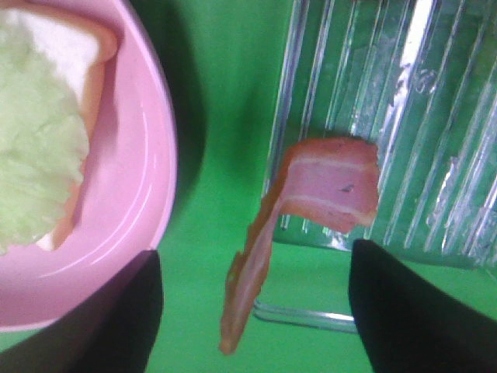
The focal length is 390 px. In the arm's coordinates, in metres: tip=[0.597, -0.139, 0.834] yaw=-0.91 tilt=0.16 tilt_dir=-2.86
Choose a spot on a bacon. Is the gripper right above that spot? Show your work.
Bacon: pixel (324, 184)
Going straight down, the gripper lands at: (248, 273)
Gap right in the picture ≈ 0.035 m
Gap up in the picture ≈ -0.012 m, after correcting for the viewing angle (in raw pixels, the point is above the landing spot)
Picture right, in the arm's axes = (cos(yaw), sin(yaw)) = (cos(-0.91), sin(-0.91)) = (0.614, -0.790)
Picture up, in the arm's axes = (-sin(yaw), cos(yaw)) = (0.790, 0.614)
Move = gap right × picture right + gap up × picture up = 0.035 × (0.614, -0.790) + (-0.012) × (0.790, 0.614) = (0.012, -0.035) m
Target = tip + move = (0.597, -0.139) + (0.012, -0.035) = (0.609, -0.174) m
Length of the move = √(0.012² + (-0.035)²) = 0.037 m
Lined up (within 0.02 m)? 0.037 ≥ 0.02, so no
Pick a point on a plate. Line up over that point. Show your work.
Plate: pixel (121, 217)
Going straight down, the gripper lands at: (248, 273)
Gap right in the picture ≈ -0.068 m
Gap up in the picture ≈ -0.034 m, after correcting for the viewing angle (in raw pixels, the point is above the landing spot)
Picture right, in the arm's axes = (cos(yaw), sin(yaw)) = (cos(-0.91), sin(-0.91)) = (0.614, -0.790)
Picture up, in the arm's axes = (-sin(yaw), cos(yaw)) = (0.790, 0.614)
Move = gap right × picture right + gap up × picture up = -0.068 × (0.614, -0.790) + (-0.034) × (0.790, 0.614) = (-0.069, 0.033) m
Target = tip + move = (0.597, -0.139) + (-0.069, 0.033) = (0.528, -0.106) m
Length of the move = √((-0.069)² + 0.033²) = 0.076 m
Already lined up (within 0.02 m)? 0.076 ≥ 0.02, so no
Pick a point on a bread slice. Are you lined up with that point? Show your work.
Bread slice: pixel (78, 46)
Going straight down, the gripper lands at: (248, 273)
Gap right in the picture ≈ -0.070 m
Gap up in the picture ≈ 0.053 m
Picture right, in the arm's axes = (cos(yaw), sin(yaw)) = (cos(-0.91), sin(-0.91)) = (0.614, -0.790)
Picture up, in the arm's axes = (-sin(yaw), cos(yaw)) = (0.790, 0.614)
Move = gap right × picture right + gap up × picture up = -0.070 × (0.614, -0.790) + 0.053 × (0.790, 0.614) = (-0.001, 0.088) m
Target = tip + move = (0.597, -0.139) + (-0.001, 0.088) = (0.596, -0.051) m
Length of the move = √((-0.001)² + 0.088²) = 0.088 m
Lined up (within 0.02 m)? 0.088 ≥ 0.02, so no
